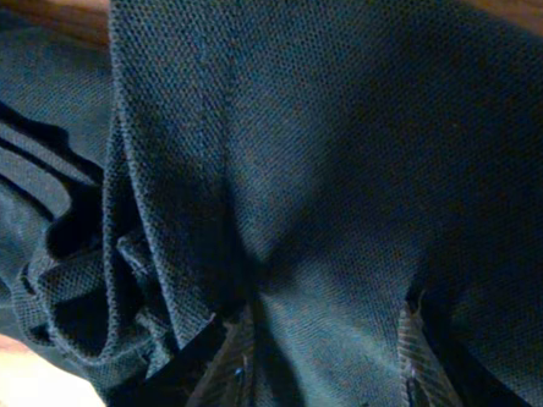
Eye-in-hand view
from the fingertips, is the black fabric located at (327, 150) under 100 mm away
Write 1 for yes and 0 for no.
1
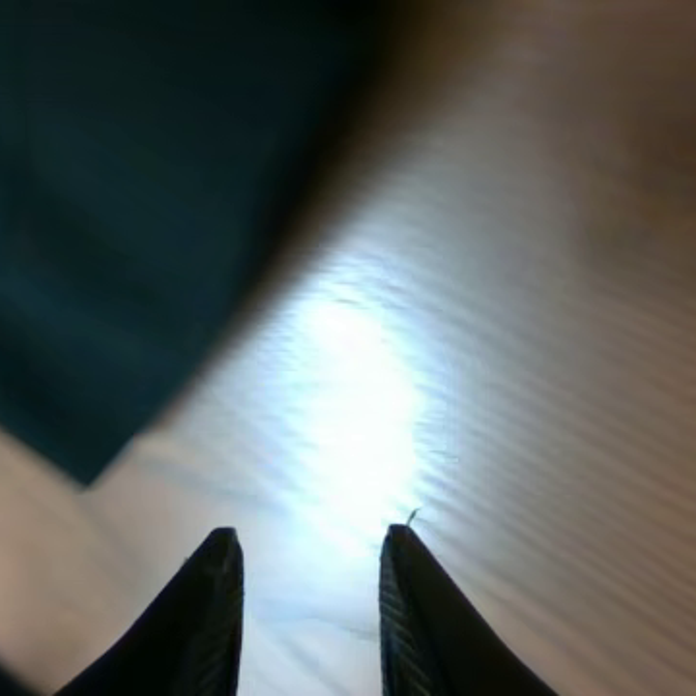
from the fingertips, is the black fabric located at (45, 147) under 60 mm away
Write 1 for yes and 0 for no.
0
